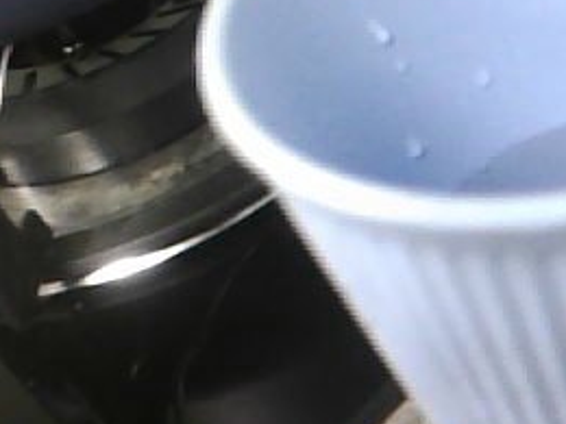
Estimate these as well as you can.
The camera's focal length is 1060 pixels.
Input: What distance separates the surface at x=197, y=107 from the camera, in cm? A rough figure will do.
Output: 27 cm
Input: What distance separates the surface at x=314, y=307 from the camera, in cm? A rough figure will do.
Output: 23 cm
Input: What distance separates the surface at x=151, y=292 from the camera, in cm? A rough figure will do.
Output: 25 cm
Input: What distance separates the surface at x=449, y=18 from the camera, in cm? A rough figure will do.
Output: 15 cm
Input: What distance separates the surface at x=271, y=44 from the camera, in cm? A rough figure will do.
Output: 13 cm
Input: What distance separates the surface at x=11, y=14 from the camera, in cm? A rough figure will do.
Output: 22 cm
